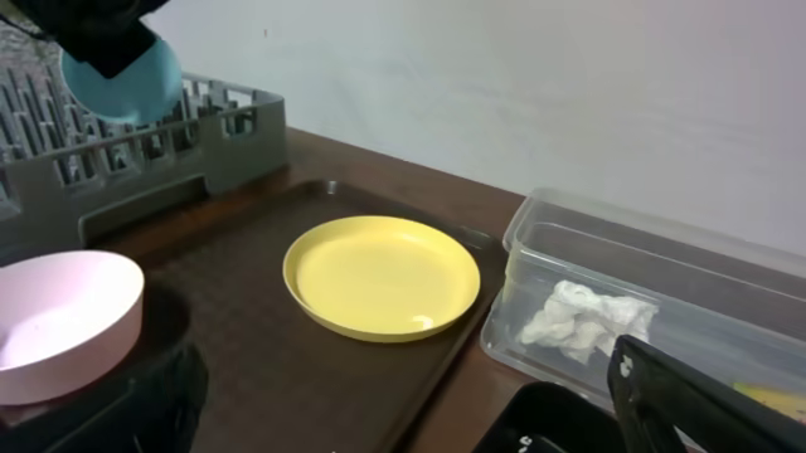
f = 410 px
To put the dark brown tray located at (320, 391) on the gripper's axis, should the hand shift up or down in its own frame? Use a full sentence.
For pointing at the dark brown tray located at (320, 391), the required vertical shift in the tool frame is down.
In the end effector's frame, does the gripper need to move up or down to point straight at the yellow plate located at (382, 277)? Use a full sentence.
To aim directly at the yellow plate located at (382, 277), the end effector must shift, in its own frame, down.
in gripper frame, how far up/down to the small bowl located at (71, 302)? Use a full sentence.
The up/down offset of the small bowl located at (71, 302) from the tool axis, in the end effector's frame, is 4.6 inches down.
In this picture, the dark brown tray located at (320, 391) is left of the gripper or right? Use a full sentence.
With the gripper as reference, the dark brown tray sits to the left.
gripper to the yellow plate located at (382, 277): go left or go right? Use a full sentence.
In the photo, the yellow plate is found to the left of the gripper.
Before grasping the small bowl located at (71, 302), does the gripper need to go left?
Yes.
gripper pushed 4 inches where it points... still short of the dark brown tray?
Yes.
